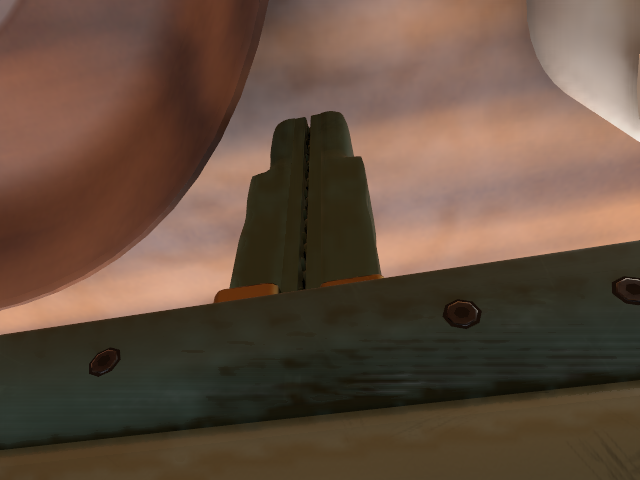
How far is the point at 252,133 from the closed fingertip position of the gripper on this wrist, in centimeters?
3.7

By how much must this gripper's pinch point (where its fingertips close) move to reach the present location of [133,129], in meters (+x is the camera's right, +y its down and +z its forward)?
(-0.057, -0.004, -0.003)

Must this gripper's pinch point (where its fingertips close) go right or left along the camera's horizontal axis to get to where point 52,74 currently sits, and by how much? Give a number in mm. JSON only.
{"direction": "left", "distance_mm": 84}

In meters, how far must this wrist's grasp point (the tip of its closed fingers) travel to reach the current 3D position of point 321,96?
0.03

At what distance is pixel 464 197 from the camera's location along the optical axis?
196mm

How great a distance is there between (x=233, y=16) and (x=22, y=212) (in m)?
0.11

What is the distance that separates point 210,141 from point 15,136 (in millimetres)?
85

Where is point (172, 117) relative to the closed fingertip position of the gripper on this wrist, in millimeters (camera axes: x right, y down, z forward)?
(-41, -4, -17)

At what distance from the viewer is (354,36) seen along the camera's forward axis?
6.20 inches

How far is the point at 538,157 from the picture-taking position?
0.19 m

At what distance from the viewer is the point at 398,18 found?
0.15 metres

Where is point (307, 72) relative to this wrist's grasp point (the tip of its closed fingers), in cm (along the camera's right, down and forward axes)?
(-0.3, -2.8, 1.4)

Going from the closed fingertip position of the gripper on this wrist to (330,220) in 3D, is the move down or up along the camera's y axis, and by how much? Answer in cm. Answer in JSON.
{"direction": "down", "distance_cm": 2.7}

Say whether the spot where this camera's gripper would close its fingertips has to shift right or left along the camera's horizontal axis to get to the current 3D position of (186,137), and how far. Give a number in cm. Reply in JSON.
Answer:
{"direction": "left", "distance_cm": 3.4}

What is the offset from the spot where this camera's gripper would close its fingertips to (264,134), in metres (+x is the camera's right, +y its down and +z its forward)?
(-0.020, -0.009, 0.027)

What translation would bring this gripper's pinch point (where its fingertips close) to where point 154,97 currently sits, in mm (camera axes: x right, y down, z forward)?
(-49, -12, -8)

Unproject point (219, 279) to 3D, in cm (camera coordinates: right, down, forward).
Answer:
(-4.7, 1.8, 21.6)

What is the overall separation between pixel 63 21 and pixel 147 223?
0.226ft

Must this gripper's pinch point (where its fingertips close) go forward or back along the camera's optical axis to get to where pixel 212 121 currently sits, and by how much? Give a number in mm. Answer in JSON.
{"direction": "back", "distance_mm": 33}

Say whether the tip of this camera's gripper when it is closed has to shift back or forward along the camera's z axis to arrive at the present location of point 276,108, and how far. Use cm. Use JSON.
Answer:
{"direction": "forward", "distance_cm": 2.1}
